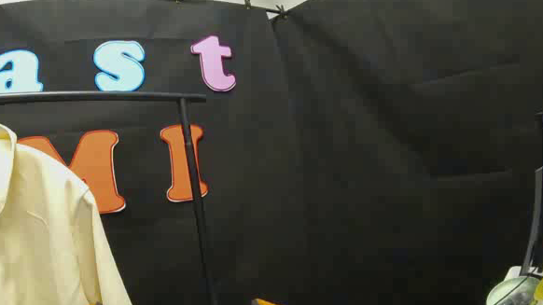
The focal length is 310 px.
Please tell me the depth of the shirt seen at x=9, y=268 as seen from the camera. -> I'd estimate 219mm.
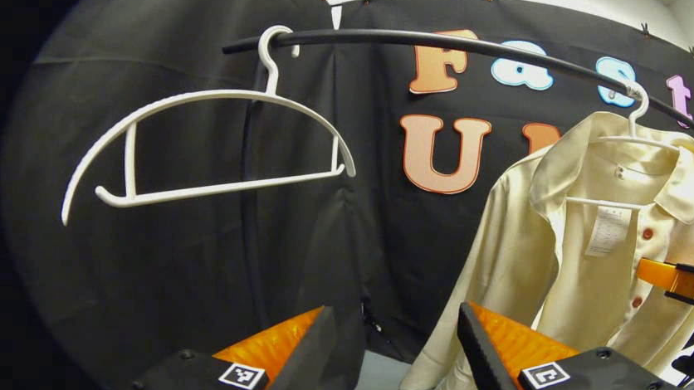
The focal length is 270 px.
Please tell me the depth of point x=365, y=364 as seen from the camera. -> I'd estimate 1195mm.
